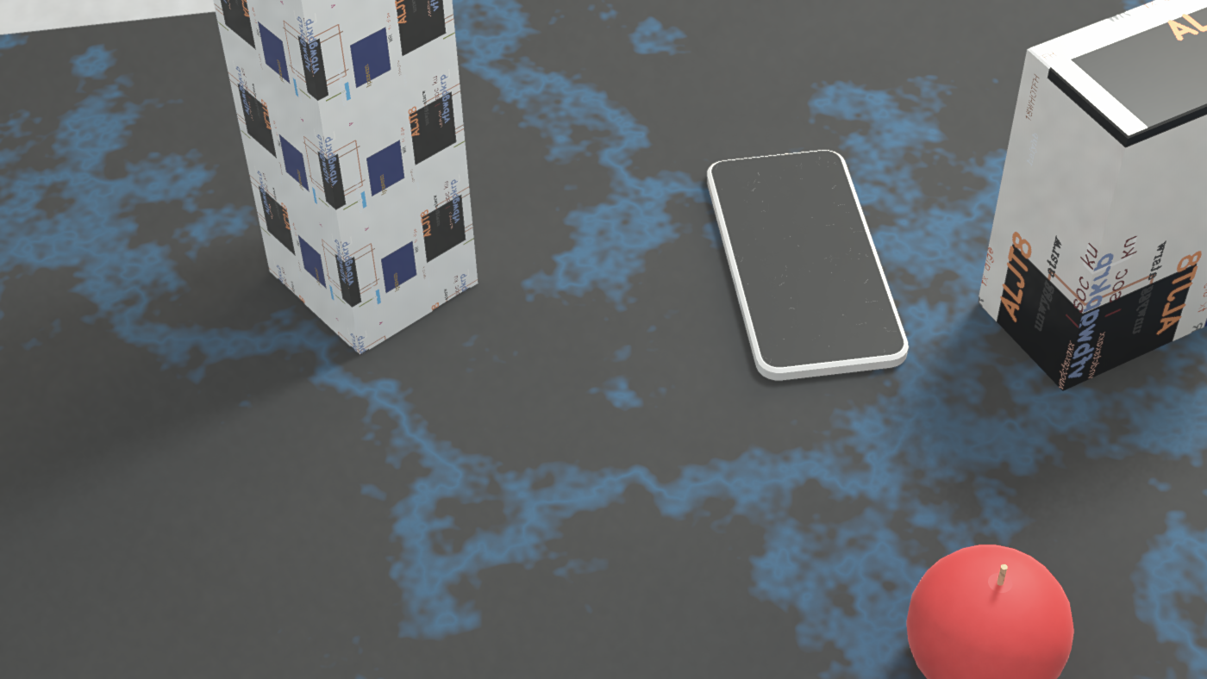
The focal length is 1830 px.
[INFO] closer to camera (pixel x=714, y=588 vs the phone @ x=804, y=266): pixel x=714, y=588
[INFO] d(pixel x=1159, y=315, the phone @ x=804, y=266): 163 mm
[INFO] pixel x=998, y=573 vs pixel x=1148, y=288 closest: pixel x=998, y=573
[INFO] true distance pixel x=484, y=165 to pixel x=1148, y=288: 335 mm
